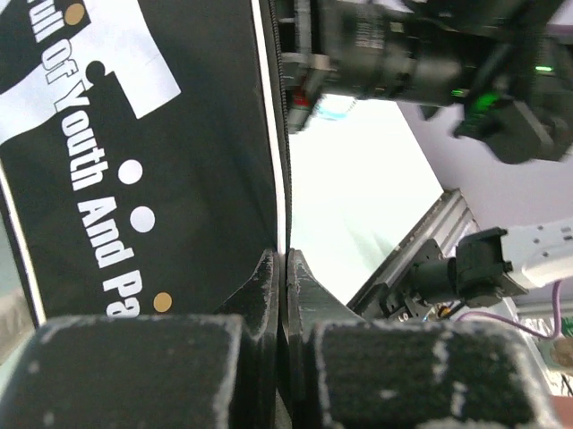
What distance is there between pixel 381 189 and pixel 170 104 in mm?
445

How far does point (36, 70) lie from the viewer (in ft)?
0.612

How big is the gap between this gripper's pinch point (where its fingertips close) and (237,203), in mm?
32

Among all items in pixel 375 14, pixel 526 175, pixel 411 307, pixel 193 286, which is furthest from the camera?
pixel 526 175

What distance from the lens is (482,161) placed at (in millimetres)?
702

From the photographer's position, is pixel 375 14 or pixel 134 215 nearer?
pixel 134 215

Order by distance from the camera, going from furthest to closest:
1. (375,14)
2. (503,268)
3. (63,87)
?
(503,268) > (375,14) > (63,87)

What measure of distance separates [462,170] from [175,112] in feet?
2.310

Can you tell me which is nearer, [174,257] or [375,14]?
[174,257]

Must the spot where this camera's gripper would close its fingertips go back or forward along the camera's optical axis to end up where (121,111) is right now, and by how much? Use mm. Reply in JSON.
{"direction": "forward", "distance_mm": 22}

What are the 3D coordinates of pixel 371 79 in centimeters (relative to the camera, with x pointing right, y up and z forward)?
(5.0, 8.5, 21.4)

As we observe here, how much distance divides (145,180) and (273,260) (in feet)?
0.258

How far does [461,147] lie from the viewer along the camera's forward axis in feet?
2.340

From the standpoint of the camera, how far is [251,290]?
0.329ft

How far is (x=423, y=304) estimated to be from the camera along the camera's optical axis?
51.6 cm

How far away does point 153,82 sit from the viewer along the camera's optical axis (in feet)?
0.557

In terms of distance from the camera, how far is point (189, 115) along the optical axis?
0.540 feet

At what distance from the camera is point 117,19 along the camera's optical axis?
18.0 cm

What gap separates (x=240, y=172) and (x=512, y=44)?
18.0 centimetres

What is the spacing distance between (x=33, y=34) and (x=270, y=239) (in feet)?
0.588

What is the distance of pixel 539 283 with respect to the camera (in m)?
0.397

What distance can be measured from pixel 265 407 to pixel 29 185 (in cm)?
18.1

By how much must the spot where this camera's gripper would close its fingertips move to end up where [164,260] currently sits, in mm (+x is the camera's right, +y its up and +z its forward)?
(-55, -2, 8)

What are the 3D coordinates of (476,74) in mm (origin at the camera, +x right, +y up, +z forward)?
(121, 92, 223)

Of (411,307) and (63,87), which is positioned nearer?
(63,87)

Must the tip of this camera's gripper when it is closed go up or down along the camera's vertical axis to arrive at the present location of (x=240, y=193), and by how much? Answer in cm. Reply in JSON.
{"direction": "up", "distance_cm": 2.8}

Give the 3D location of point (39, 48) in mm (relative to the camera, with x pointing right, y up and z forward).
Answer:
(-136, 92, 188)
